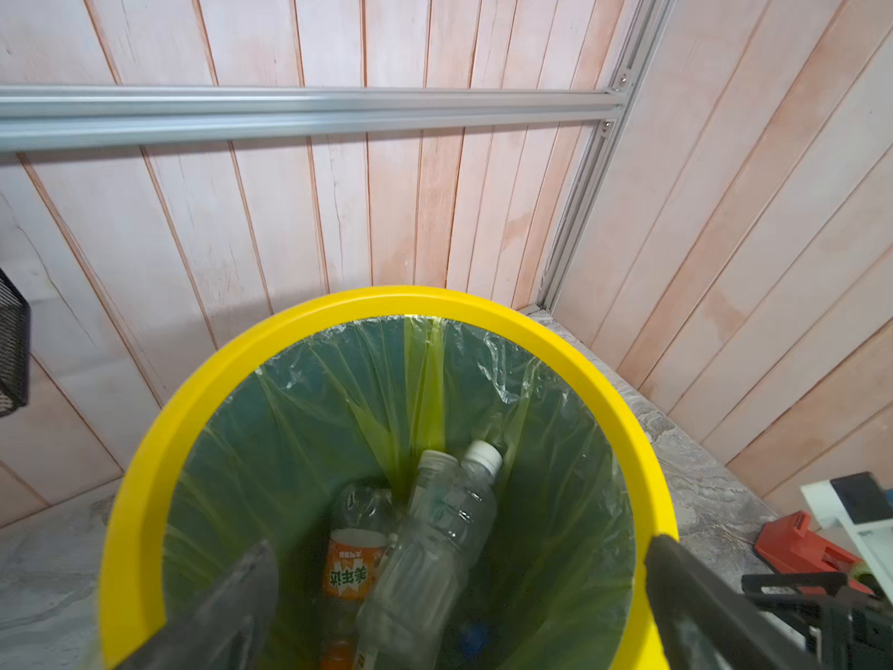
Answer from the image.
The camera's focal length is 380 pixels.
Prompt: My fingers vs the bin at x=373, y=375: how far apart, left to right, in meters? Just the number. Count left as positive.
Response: 0.070

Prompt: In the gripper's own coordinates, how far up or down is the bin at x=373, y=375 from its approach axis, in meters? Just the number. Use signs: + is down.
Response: 0.073

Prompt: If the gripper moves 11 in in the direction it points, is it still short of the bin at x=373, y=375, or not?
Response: no

